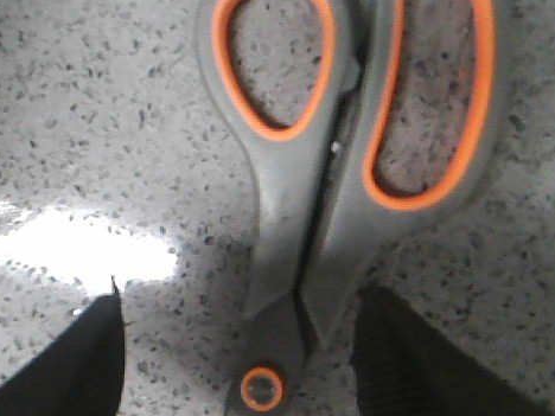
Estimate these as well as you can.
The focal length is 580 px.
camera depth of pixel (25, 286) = 6.3 inches
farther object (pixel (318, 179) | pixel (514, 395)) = pixel (318, 179)
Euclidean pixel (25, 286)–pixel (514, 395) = 5.1 inches
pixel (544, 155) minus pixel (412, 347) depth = 2.4 inches
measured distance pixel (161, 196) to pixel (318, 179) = 1.7 inches
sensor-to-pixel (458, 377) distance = 3.3 inches
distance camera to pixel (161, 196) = 6.2 inches
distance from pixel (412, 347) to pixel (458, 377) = 0.4 inches
